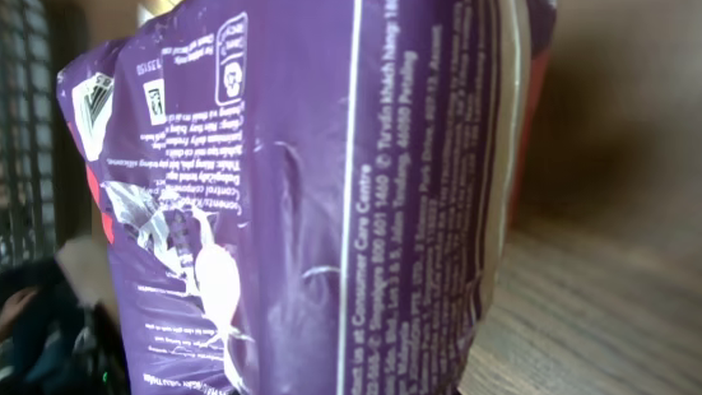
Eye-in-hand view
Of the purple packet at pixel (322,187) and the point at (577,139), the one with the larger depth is the point at (577,139).
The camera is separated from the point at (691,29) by 0.124 metres.
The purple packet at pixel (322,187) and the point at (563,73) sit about 0.131 metres from each other.
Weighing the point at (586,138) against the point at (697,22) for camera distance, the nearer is the point at (697,22).
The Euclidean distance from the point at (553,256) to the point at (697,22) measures 0.088 metres.
